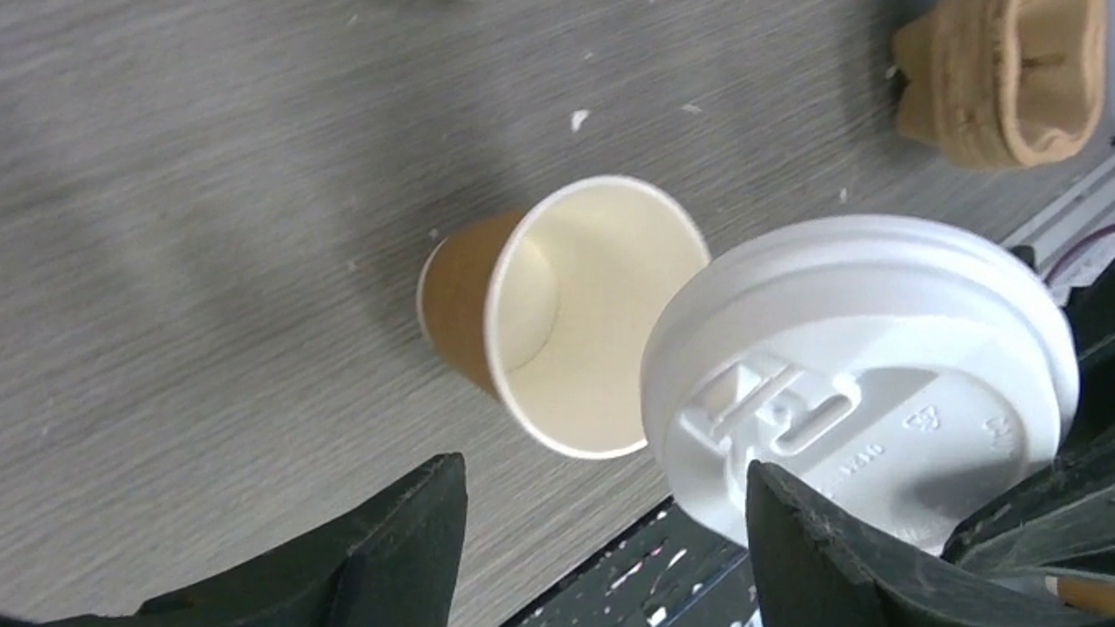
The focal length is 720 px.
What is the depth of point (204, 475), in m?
0.25
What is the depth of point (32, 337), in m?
0.21
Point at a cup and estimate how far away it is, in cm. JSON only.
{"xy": [550, 284], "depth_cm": 30.9}
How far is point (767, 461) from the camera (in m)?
0.14
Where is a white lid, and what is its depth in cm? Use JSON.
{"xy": [861, 347], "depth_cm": 12.5}
